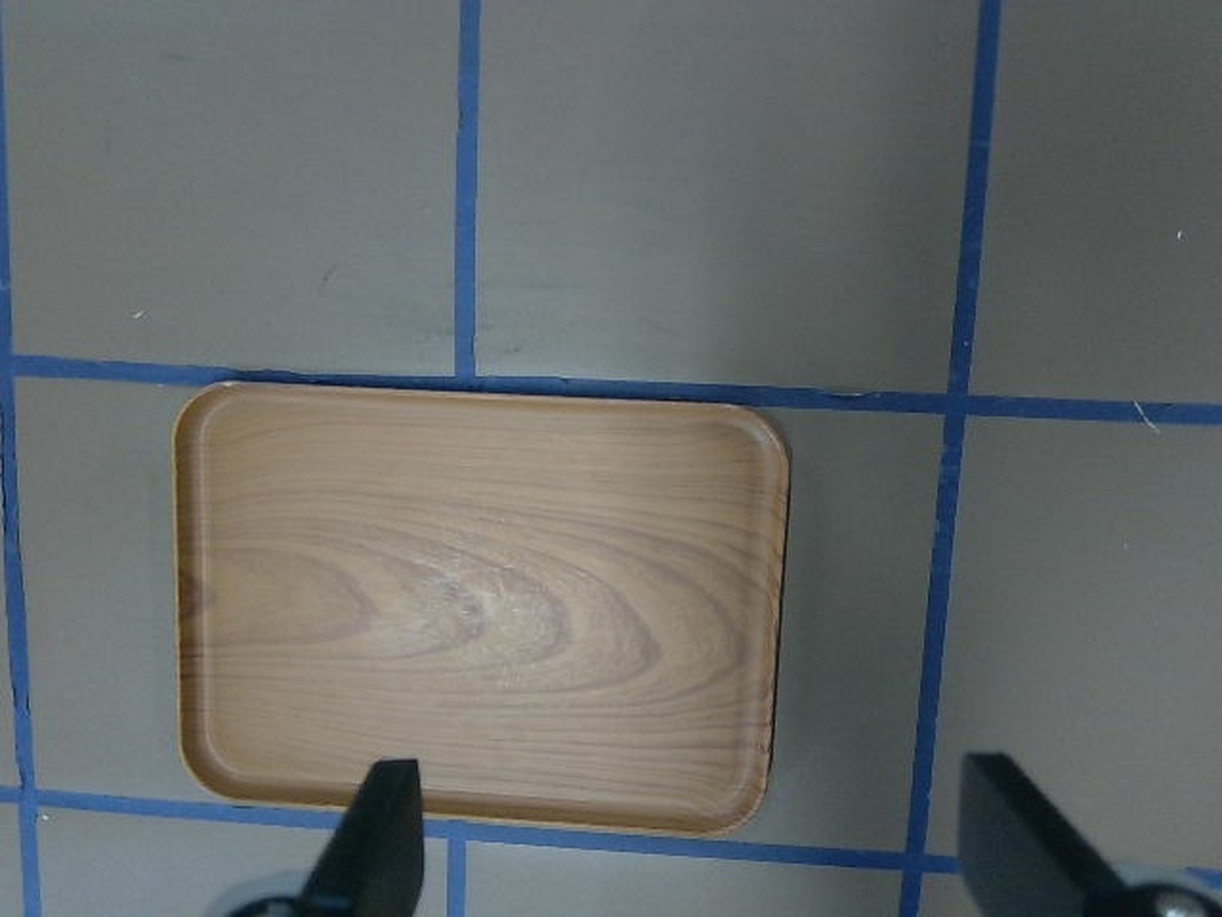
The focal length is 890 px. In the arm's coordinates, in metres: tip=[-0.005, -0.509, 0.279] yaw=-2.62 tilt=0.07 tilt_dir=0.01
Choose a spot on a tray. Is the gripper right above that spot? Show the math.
Tray: at (506, 591)
Spot straight below the gripper: (678, 527)
Gap right in the image: about -0.089 m
Gap up in the image: about -0.033 m
Image right, in the arm's axes = (cos(yaw), sin(yaw)) = (cos(-2.62), sin(-2.62)) = (-0.867, -0.498)
Image up, in the arm's axes = (-sin(yaw), cos(yaw)) = (0.498, -0.867)
Move = gap right * image right + gap up * image up = -0.089 * (-0.867, -0.498) + (-0.033) * (0.498, -0.867) = (0.061, 0.073) m
Goal = tip + move = (-0.005, -0.509) + (0.061, 0.073) = (0.056, -0.436) m
Length of the move = sqrt(0.061^2 + 0.073^2) = 0.095 m
Lined up (within 0.02 m)? 0.095 >= 0.02, so no
